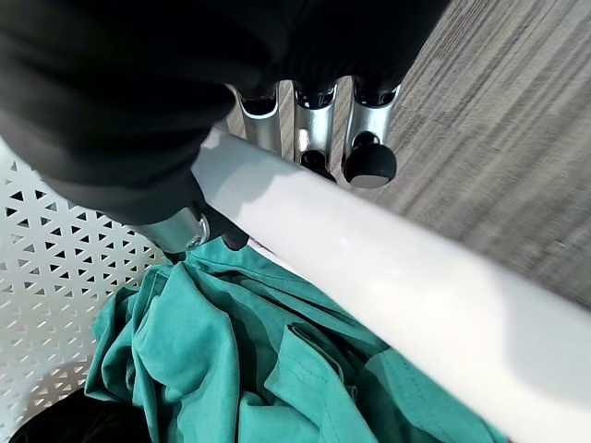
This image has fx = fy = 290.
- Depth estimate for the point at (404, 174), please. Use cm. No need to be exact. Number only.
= 74
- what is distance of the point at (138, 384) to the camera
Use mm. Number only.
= 166
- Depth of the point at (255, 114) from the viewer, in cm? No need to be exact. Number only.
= 11
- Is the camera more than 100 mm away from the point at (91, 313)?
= Yep.
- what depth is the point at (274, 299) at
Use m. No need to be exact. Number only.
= 0.15
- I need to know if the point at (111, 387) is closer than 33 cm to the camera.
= Yep.
